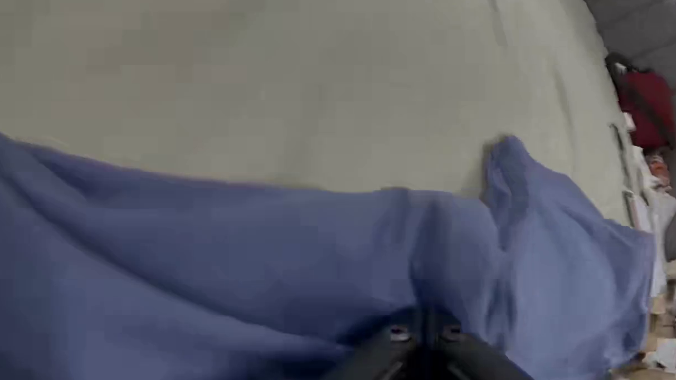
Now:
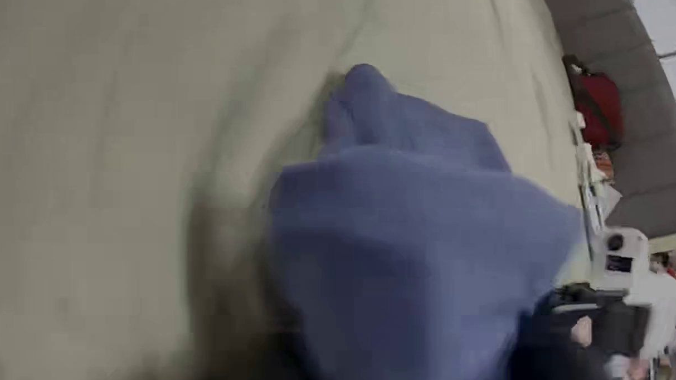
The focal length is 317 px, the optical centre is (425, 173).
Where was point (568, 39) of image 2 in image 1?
[611, 37]
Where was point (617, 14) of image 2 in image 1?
[660, 4]
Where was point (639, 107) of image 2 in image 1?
out of view
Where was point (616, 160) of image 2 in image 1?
[672, 164]
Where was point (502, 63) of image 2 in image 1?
[492, 49]
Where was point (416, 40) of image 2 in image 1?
[321, 19]
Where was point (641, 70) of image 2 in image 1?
out of view
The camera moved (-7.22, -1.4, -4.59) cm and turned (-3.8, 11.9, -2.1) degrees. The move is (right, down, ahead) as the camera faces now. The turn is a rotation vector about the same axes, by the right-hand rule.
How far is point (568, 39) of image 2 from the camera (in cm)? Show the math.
Same point in image 1: (611, 37)
Lens distortion: too large to triangulate
Depth by eye ~ 103.9 cm
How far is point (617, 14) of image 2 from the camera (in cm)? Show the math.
Same point in image 1: (660, 4)
Lens distortion: too large to triangulate
Depth by eye ~ 93.0 cm
